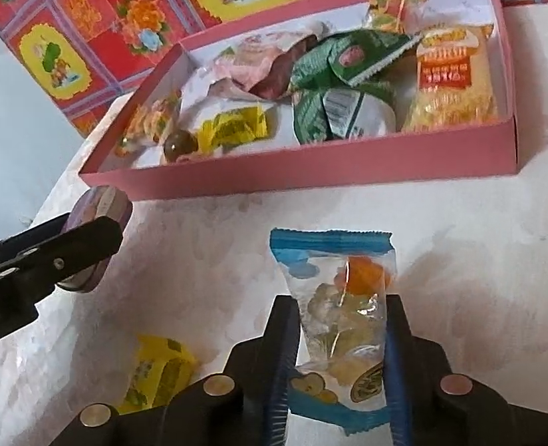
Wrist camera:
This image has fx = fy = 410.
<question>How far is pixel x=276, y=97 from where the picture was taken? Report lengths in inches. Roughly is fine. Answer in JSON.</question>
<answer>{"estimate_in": 10}</answer>
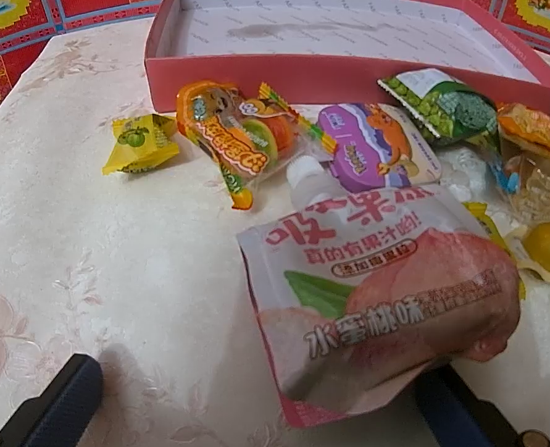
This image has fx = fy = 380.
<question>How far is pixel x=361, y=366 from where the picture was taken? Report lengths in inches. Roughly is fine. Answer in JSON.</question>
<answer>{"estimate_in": 3}</answer>
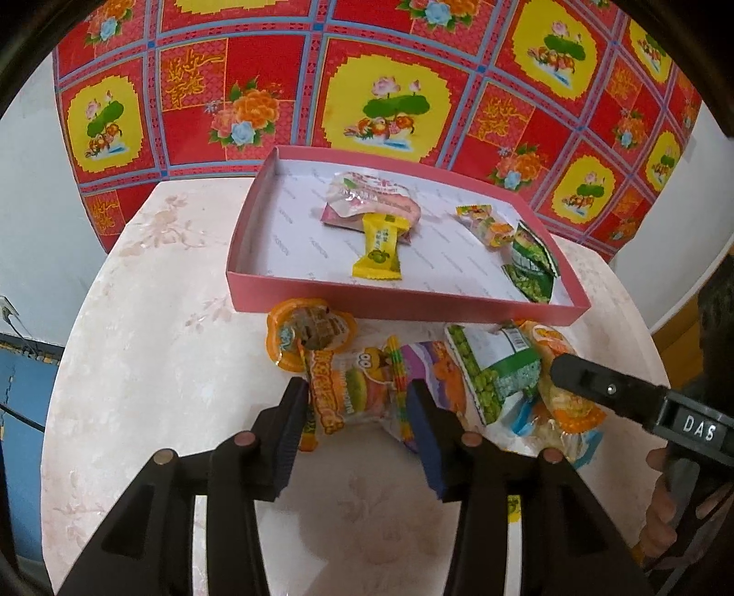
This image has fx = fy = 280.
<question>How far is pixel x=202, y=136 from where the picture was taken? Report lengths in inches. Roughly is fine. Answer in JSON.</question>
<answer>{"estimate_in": 8}</answer>
